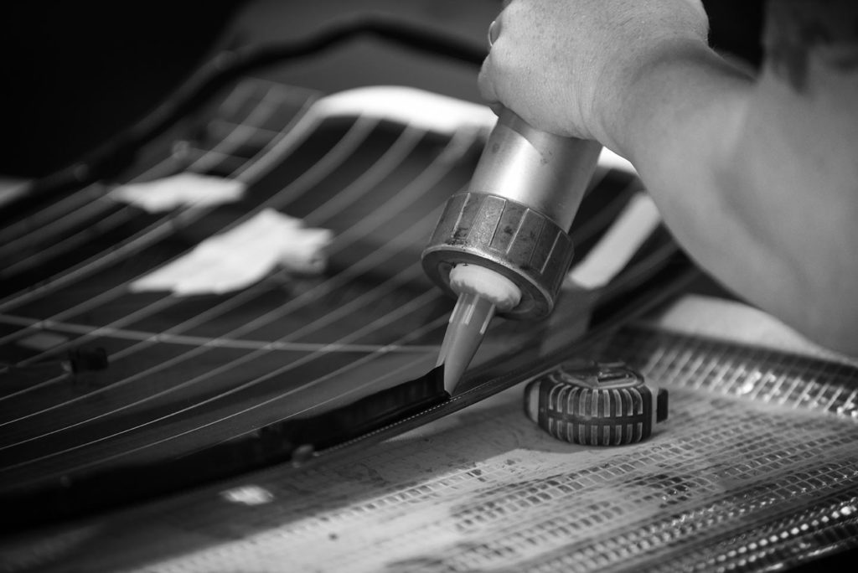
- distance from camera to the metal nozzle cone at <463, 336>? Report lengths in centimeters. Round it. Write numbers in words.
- Eighty-one centimetres
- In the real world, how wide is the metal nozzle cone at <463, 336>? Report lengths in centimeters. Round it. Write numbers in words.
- Two centimetres
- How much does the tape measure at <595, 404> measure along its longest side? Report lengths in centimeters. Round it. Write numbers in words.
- Seven centimetres
